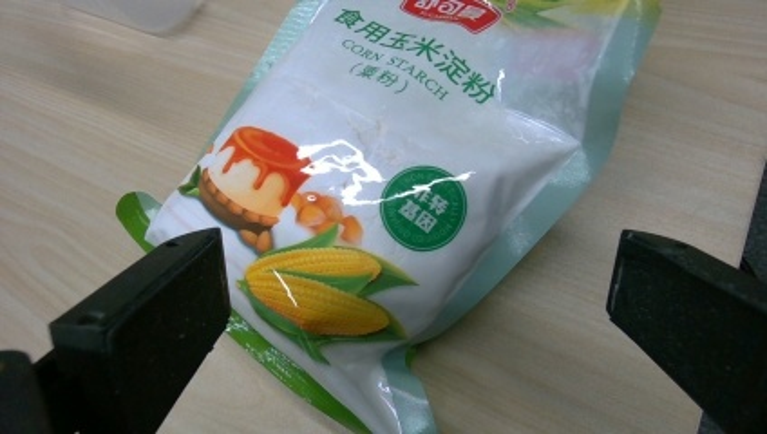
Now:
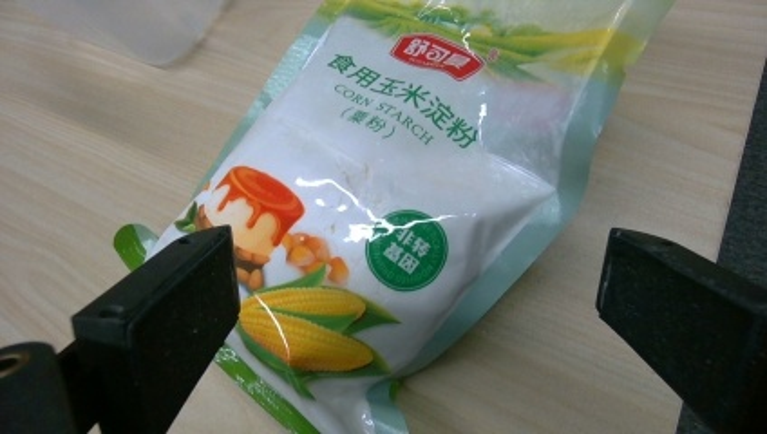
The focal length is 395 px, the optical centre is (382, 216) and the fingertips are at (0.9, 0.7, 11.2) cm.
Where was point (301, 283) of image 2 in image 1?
[312, 243]
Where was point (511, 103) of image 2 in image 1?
[531, 54]
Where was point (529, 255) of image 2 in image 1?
[551, 215]
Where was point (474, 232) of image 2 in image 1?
[495, 188]
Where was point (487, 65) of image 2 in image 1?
[505, 16]
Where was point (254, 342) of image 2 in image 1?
[264, 307]
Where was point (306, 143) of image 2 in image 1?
[314, 101]
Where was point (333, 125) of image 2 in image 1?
[342, 81]
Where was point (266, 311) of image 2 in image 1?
[275, 275]
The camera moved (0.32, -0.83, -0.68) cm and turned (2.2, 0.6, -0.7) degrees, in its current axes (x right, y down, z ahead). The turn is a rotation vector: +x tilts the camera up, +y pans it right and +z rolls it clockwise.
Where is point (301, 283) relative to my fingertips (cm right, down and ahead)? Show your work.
In image 1: (312, 243)
Lens distortion: small
With the camera's turn undone = (312, 243) rotated by (-2.2, -0.6, 0.7) degrees = (307, 257)
Shift in y = 257 - 283 = -26 px
Pixels from centre = 257 - 216 = 41 px
Depth = (focal length * move down - pixels from centre * move ahead) / shift = (395 * (-0.83) - 41 * (-0.68)) / (-26) = (-327.85 - (-27.88)) / (-26) = -299.97 / (-26) = 11.5 cm
Right of the camera = (x - centre x) * depth / focal length = (301 - 382) * 11.5 / 395 = -2.4 cm
Down from the camera = (y - centre y) * depth / focal length = (283 - 216) * 11.5 / 395 = 2.0 cm
Offset = (right, down, depth) - fingertips = (-2.4, 2.0, 11.5) - (0.9, 0.7, 11.2) = (-3.3, 1.3, 0.3) cm
Between the fingers? maybe
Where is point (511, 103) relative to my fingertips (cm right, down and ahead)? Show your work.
In image 1: (531, 54)
Lens distortion: small
With the camera's turn undone = (531, 54) rotated by (-2.2, -0.6, 0.7) degrees = (526, 74)
Shift in y = 74 - 103 = -29 px
Pixels from centre = 74 - 216 = -142 px
Depth = (focal length * move down - pixels from centre * move ahead) / shift = (395 * (-0.83) - (-142) * (-0.68)) / (-29) = (-327.85 - 96.56) / (-29) = -424.41 / (-29) = 14.6 cm
Right of the camera = (x - centre x) * depth / focal length = (511 - 382) * 14.6 / 395 = 4.8 cm
Down from the camera = (y - centre y) * depth / focal length = (103 - 216) * 14.6 / 395 = -4.2 cm
Offset = (right, down, depth) - fingertips = (4.8, -4.2, 14.6) - (0.9, 0.7, 11.2) = (3.9, -4.9, 3.4) cm
Between the fingers? no
